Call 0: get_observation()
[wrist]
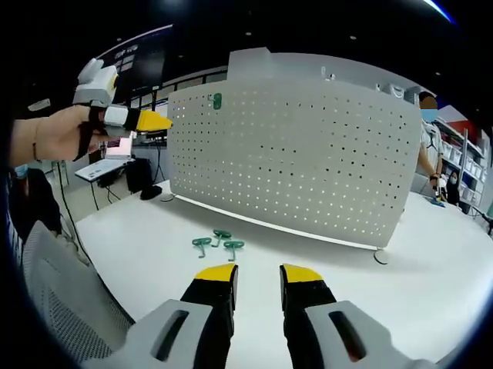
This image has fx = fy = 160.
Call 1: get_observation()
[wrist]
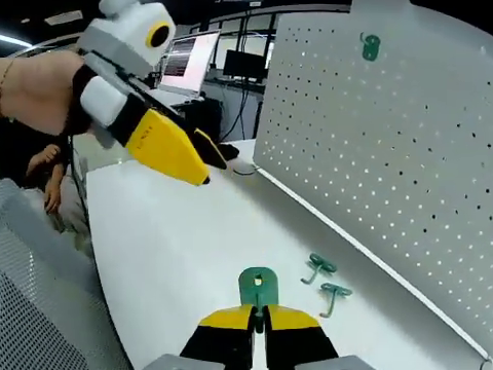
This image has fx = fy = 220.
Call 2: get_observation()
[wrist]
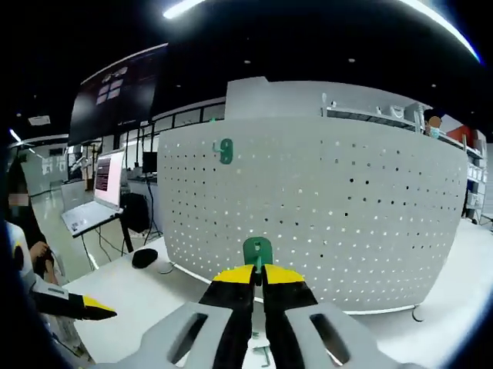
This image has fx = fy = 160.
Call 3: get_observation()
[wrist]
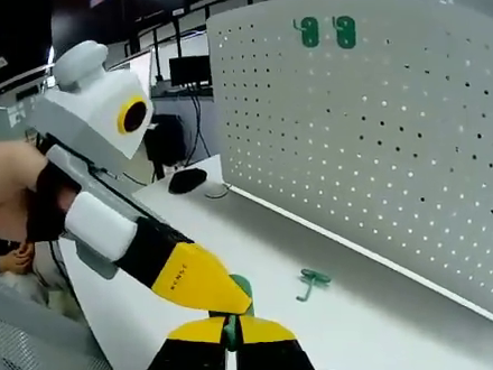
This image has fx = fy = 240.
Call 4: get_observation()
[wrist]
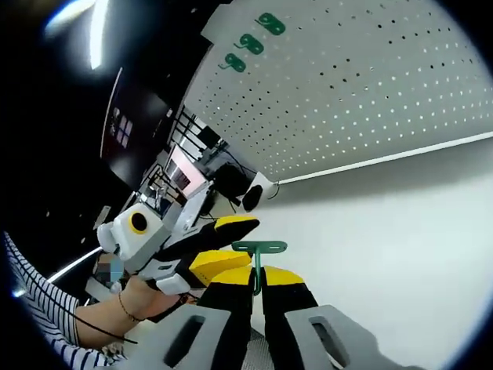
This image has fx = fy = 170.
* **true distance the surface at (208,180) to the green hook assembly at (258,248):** 62.7 cm
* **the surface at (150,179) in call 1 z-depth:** 43.3 cm
